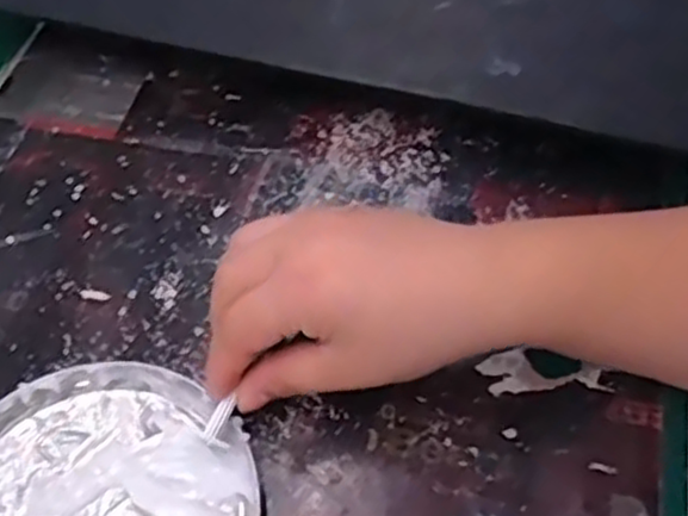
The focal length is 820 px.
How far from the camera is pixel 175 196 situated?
0.422m

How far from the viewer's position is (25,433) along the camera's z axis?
34.9cm

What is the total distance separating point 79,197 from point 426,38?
0.648ft

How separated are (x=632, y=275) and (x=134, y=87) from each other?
30.1 centimetres

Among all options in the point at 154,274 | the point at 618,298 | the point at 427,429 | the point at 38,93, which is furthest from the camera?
the point at 38,93

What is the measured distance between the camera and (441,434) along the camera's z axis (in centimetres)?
33.9

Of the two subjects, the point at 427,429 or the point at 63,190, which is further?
the point at 63,190

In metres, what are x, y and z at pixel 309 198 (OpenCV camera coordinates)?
(-0.017, -0.030, 0.418)

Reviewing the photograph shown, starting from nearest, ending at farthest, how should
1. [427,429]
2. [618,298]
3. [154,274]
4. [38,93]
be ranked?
1. [618,298]
2. [427,429]
3. [154,274]
4. [38,93]

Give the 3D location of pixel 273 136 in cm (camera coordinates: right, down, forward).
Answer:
(-3.8, -6.6, 44.4)

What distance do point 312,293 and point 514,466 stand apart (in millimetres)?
113

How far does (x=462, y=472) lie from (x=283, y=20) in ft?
0.833

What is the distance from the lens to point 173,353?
0.370m

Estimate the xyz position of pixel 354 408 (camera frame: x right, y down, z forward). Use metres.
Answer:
(0.005, 0.063, 0.346)

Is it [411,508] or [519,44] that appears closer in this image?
[411,508]

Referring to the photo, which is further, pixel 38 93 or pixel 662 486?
pixel 38 93

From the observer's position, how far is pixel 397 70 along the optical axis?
0.418 m

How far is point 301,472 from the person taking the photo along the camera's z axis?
334 mm

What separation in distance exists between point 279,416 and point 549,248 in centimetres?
13.2

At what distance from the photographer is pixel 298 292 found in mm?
293

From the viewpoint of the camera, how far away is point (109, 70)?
481 mm

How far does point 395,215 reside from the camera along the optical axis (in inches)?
12.59

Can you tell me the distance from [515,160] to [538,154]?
1.2 cm
